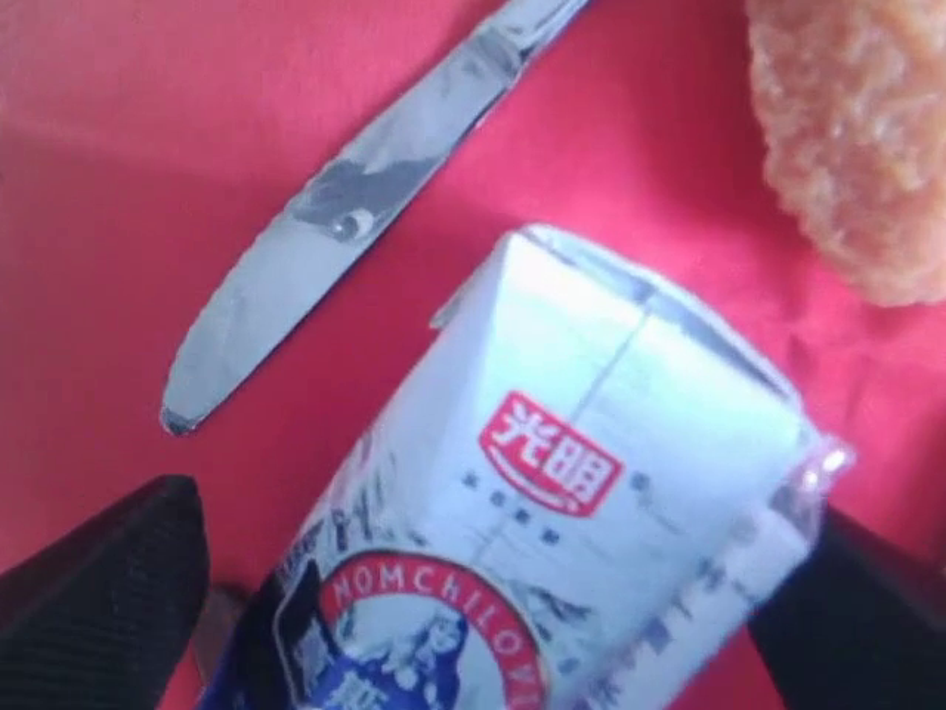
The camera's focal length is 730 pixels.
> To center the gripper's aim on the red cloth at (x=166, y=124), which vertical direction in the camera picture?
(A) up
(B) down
(A) up
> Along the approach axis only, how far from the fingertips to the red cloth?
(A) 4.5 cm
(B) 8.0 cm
(A) 4.5 cm
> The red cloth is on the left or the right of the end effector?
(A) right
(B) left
(B) left
